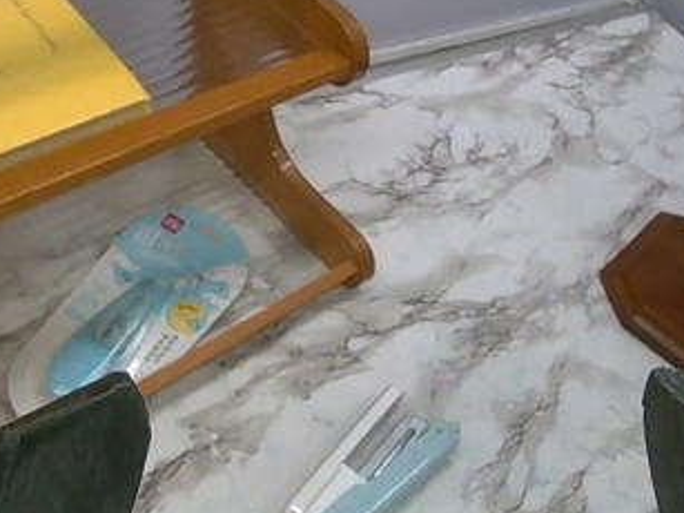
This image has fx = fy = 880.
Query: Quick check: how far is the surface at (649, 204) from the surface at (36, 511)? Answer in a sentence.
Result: The distance of the surface at (649, 204) from the surface at (36, 511) is about 24.5 inches.
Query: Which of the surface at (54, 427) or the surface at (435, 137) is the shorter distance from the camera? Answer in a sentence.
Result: Weighing the surface at (54, 427) against the surface at (435, 137) for camera distance, the nearer is the surface at (54, 427).
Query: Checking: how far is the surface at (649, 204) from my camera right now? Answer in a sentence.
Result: The surface at (649, 204) sits 26.1 inches from the camera.
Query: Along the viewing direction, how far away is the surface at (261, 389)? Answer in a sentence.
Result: In this image, the depth of the surface at (261, 389) is roughly 20.1 inches.
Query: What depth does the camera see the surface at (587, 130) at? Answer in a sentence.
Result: The surface at (587, 130) appears at a camera distance of 27.8 inches.
